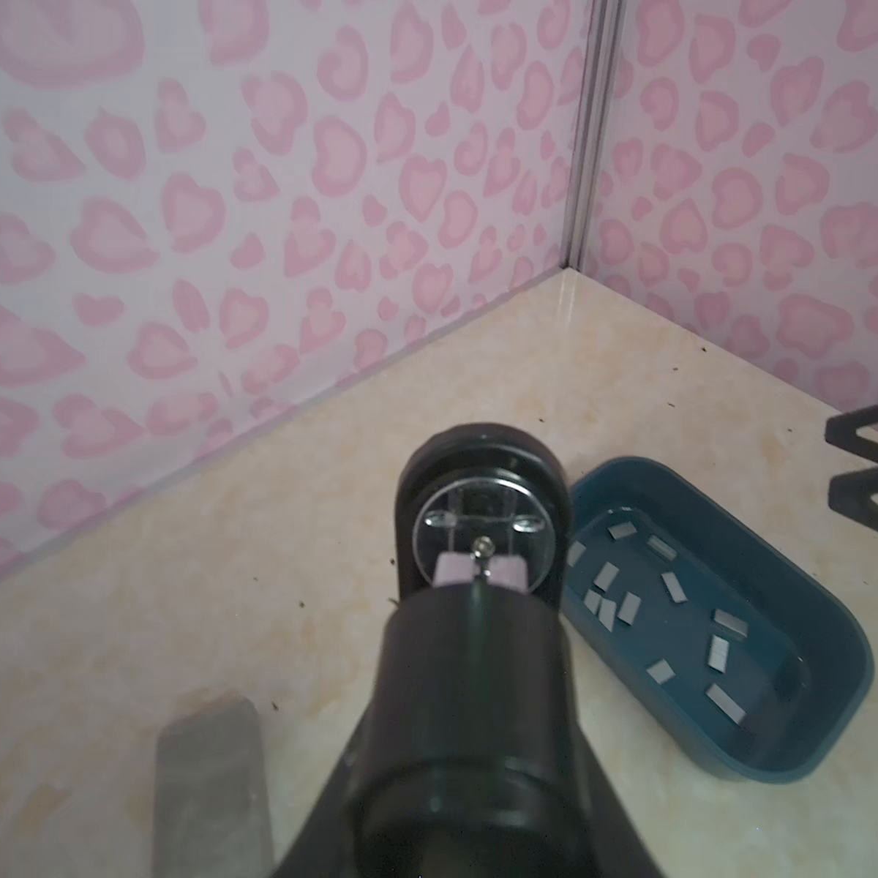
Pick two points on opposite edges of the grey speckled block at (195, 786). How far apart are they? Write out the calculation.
True size: about 7.4 cm
Opposite edges: (155, 786), (265, 786)
Apparent size = 265 - 155 = 110 px
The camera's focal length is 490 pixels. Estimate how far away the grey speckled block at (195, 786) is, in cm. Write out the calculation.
Distance from the camera = focal length * true size / apparent size = 490 * 7.4 / 110 = 33.0 cm
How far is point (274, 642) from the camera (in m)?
0.435
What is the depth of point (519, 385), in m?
0.648
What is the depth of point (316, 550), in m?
0.494
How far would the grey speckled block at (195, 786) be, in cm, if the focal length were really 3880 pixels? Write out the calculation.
Distance from the camera = focal length * true size / apparent size = 3880 * 7.4 / 110 = 261.0 cm
